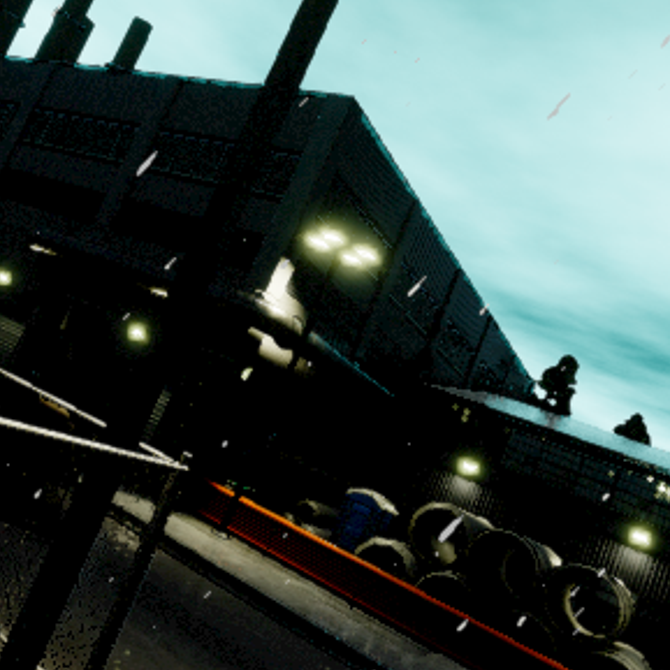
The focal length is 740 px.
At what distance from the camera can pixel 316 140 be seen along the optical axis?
83.8 ft

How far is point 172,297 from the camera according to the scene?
15.9 ft

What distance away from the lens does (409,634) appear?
67.2 feet

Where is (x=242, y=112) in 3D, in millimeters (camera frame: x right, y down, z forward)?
(-3635, -8542, 27512)

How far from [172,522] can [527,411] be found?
65.9 ft

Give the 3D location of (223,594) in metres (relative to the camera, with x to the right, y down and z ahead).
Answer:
(-2.54, 5.62, 16.48)

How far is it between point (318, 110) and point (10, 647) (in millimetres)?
23933

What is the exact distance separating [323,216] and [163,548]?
44.5ft

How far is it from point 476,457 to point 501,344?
71.9 ft

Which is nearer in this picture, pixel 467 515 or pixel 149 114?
pixel 467 515

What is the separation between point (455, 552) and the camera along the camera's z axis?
97.1 ft

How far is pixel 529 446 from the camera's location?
97.8 feet

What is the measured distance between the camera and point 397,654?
17.5 meters

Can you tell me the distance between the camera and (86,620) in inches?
432

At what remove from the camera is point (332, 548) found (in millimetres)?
21908

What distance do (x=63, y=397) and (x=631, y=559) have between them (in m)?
20.7

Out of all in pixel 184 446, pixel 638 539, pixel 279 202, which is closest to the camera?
pixel 184 446

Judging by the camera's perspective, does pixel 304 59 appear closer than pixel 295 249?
Yes

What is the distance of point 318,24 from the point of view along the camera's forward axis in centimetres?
519

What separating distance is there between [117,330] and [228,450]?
607 cm

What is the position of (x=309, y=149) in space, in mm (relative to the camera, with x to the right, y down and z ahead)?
(-1008, -6521, 25542)

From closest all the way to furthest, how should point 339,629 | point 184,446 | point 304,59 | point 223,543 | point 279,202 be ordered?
point 304,59 → point 339,629 → point 223,543 → point 184,446 → point 279,202
